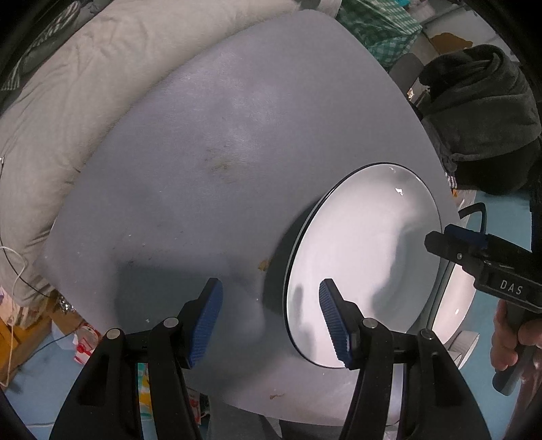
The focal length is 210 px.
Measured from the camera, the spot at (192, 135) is 12.0 cm away.
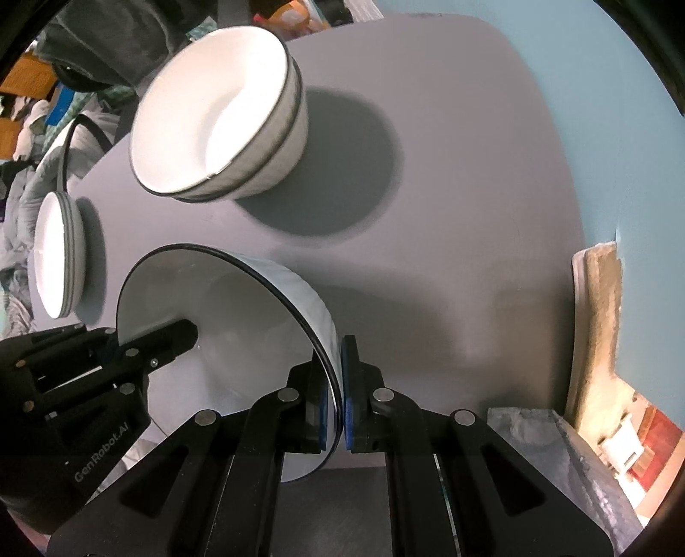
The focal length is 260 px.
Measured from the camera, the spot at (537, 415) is 16.6 cm away.
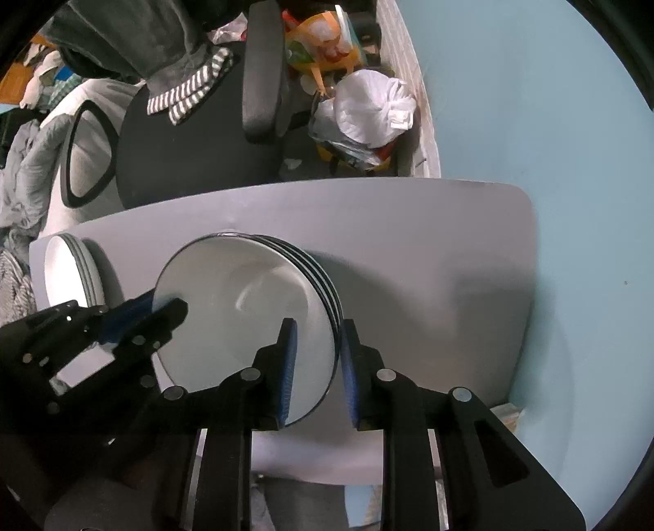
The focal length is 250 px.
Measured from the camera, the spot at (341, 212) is 19.7 cm away.
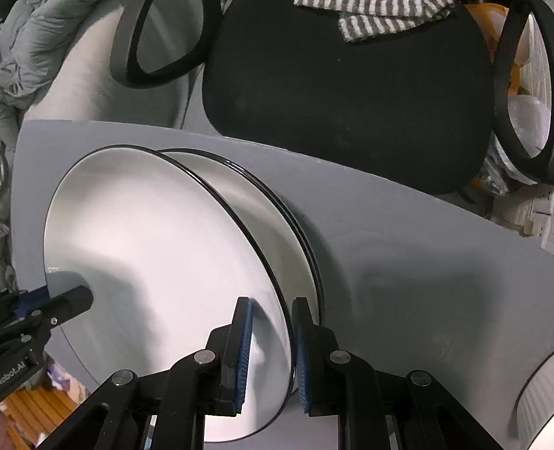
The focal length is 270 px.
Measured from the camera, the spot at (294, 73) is 35.6 cm away.
